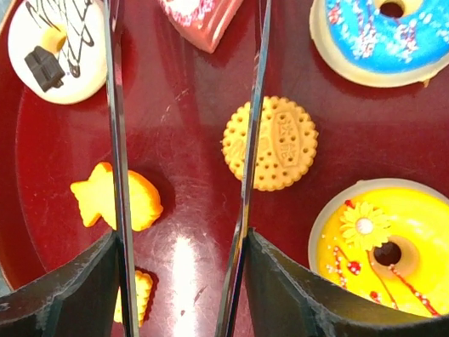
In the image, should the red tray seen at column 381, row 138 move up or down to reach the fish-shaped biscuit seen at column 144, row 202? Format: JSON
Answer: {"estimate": "down"}
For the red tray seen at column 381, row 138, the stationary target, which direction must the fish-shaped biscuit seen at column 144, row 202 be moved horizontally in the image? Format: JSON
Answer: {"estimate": "right"}
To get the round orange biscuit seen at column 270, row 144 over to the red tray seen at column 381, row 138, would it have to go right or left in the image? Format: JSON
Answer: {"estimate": "right"}
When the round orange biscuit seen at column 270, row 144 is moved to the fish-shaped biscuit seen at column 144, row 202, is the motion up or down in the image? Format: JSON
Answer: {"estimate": "down"}
